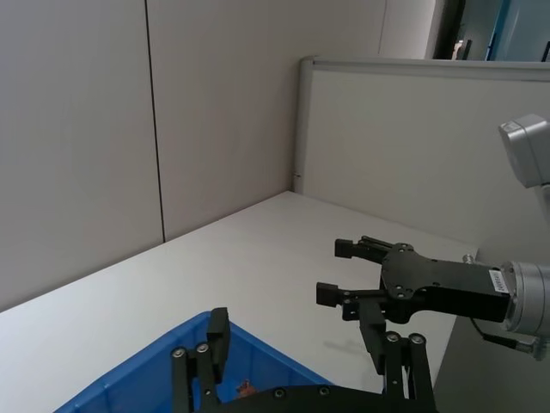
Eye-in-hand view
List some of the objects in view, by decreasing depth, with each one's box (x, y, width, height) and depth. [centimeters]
- brown object: [236, 380, 22, 18]; 34.3 cm
- blue plastic bin: [56, 311, 275, 102]; 30.3 cm

